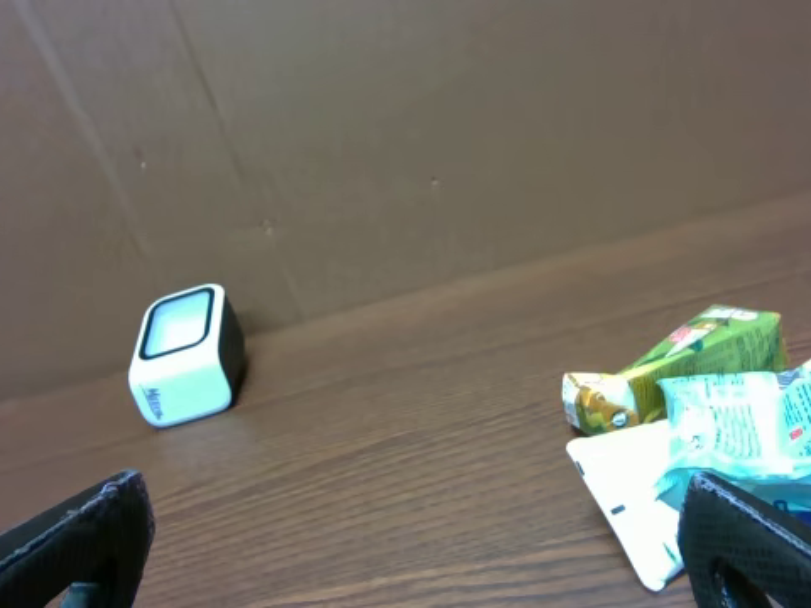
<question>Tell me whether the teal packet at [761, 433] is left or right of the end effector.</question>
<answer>right</answer>
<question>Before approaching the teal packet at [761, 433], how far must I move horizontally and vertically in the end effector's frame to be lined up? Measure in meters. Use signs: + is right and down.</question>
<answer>0.145, 0.074</answer>
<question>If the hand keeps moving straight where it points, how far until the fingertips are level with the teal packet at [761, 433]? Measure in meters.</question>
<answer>0.114</answer>
